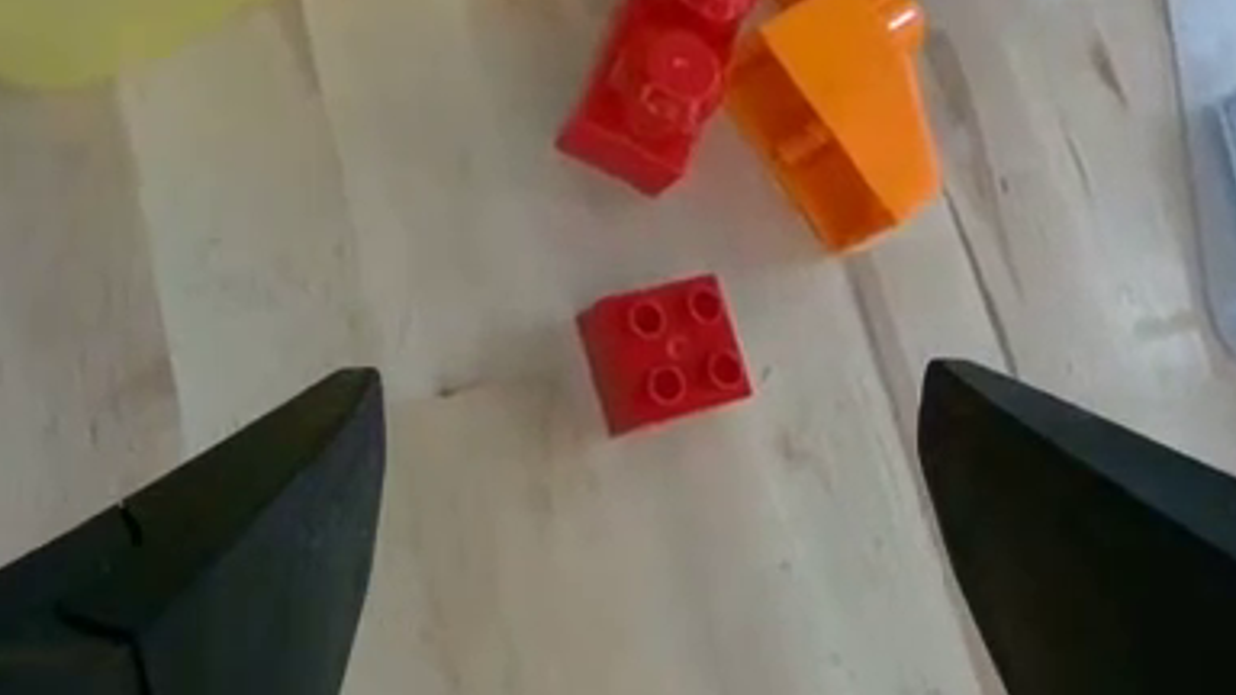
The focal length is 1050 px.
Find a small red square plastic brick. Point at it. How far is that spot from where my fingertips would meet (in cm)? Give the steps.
Where the fingertips would meet: at (679, 423), depth ≈ 10.9 cm
Small red square plastic brick: at (658, 333), depth ≈ 24.6 cm
Ahead = object depth - fingertip depth = 24.6 - 10.9 = 13.7 cm
Right of the fingertips ≈ 0.8 cm
Down from the fingertips ≈ 0.2 cm
Distance = √(ahead² + right² + down²) = √(13.7² + 0.8² + 0.2²) = 13.7 cm
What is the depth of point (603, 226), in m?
0.28
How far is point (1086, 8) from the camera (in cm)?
35.8
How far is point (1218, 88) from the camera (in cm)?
35.7
